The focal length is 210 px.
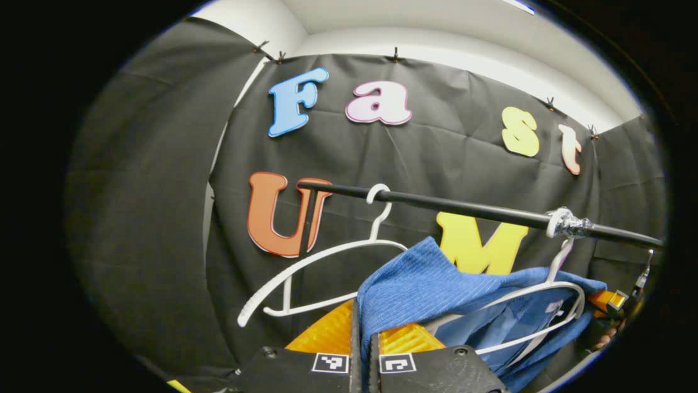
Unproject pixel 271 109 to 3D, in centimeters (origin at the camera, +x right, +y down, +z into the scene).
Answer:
(-28.7, -36.4, 63.8)

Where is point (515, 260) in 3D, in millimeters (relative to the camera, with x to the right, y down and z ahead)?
(558, 234, 474)

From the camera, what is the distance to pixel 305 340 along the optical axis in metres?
0.08

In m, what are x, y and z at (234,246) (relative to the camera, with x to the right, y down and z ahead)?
(-0.413, 0.193, 0.620)

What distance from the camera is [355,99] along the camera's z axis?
1.976 ft

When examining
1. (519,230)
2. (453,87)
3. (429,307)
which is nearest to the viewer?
(429,307)

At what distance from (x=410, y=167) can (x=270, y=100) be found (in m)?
0.58

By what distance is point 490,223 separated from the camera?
1.622 ft

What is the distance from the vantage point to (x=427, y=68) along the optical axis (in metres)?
0.59

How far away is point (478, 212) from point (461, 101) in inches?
24.39

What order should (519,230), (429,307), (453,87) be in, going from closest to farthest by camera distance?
(429,307) → (519,230) → (453,87)

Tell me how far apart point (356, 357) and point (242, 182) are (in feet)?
2.29

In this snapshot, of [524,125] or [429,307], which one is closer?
[429,307]

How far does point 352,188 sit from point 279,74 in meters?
0.73

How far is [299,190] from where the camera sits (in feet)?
1.95

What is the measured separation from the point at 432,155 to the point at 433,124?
4.85 inches

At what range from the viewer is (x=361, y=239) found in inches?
21.86

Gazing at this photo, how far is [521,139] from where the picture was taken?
50.0 centimetres

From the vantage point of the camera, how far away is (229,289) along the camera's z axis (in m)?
0.63

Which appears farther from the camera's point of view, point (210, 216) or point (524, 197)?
point (210, 216)

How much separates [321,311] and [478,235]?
0.55m

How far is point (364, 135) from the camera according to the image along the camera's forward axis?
0.59 m
